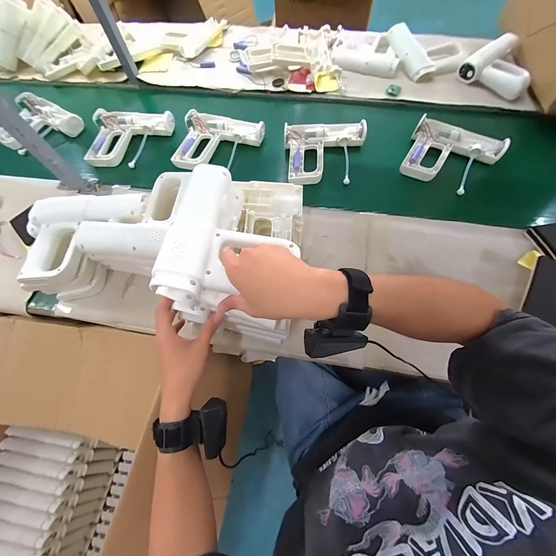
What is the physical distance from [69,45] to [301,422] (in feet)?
4.492

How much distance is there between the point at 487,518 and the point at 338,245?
0.443m

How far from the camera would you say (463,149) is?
2.043 ft

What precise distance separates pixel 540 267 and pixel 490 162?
31.9 cm

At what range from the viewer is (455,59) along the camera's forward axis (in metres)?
0.744

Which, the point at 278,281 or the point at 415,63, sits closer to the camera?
the point at 278,281

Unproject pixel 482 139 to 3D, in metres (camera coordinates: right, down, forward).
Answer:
(0.503, -0.341, 0.613)

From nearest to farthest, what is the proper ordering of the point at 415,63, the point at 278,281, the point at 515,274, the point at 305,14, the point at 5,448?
the point at 278,281 → the point at 515,274 → the point at 5,448 → the point at 415,63 → the point at 305,14

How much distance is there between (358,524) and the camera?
0.282 metres

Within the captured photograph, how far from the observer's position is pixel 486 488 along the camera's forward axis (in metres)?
0.232

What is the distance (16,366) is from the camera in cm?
52.3

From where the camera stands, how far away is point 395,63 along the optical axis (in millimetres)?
752

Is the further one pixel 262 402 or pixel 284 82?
pixel 262 402

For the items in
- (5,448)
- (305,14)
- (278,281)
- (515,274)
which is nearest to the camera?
(278,281)

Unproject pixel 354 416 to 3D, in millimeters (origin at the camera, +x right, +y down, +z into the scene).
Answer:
(174, 314, 565)

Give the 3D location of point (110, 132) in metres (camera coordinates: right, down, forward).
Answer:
(-0.485, -0.421, 0.721)

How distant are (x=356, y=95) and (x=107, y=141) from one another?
2.394 feet

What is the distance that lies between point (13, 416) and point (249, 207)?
0.672 metres

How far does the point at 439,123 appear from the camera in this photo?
664 millimetres

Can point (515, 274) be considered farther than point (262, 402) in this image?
No

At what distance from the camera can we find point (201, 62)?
829 mm

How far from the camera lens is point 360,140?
0.660 metres

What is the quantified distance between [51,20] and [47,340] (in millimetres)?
1035
